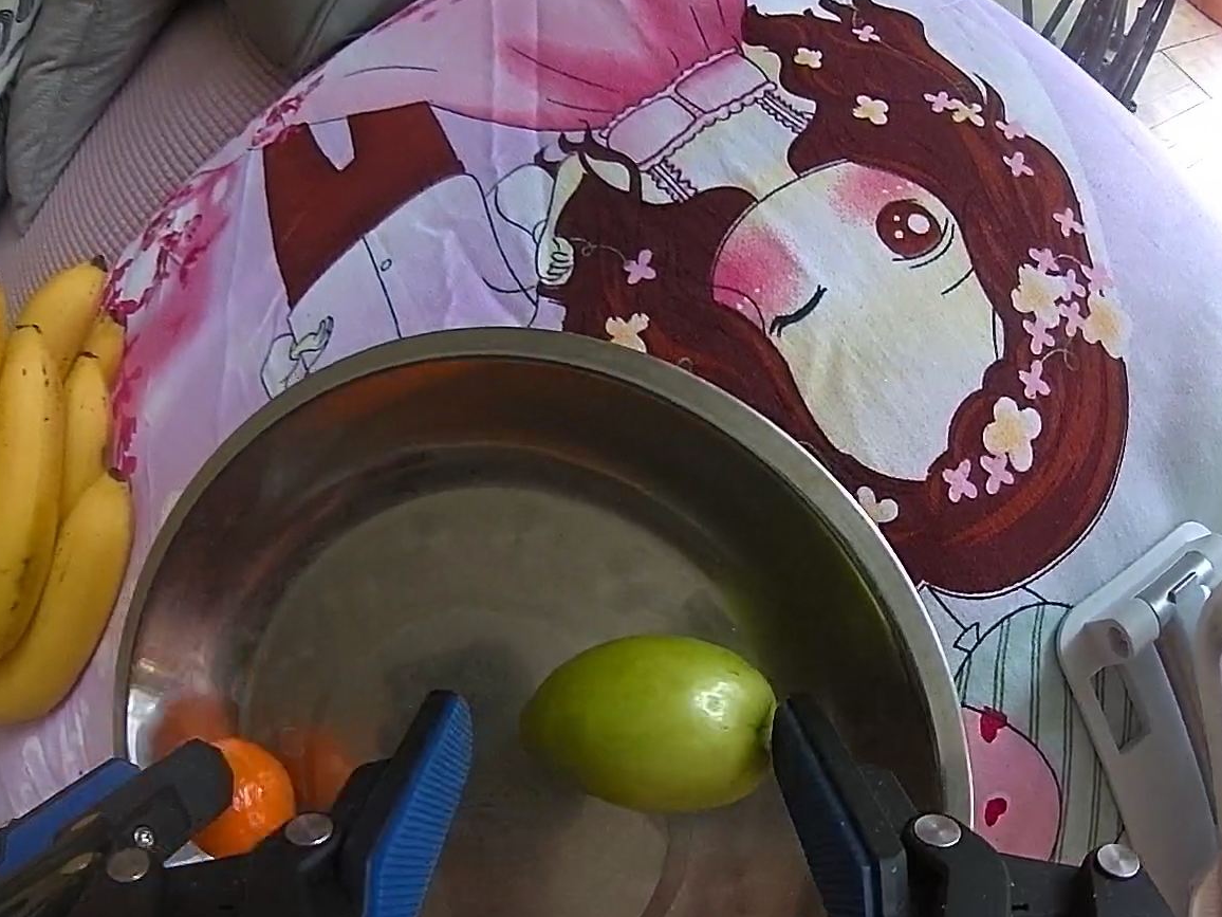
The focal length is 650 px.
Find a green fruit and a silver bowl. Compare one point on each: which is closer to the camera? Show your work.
Green fruit: at (659, 723), depth: about 11.4 cm
Silver bowl: at (459, 509), depth: about 17.5 cm
Compare the depths: 11.4 < 17.5
Closer to the camera: green fruit
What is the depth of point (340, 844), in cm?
7.5
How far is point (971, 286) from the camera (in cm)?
14.7
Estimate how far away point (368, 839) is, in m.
0.076
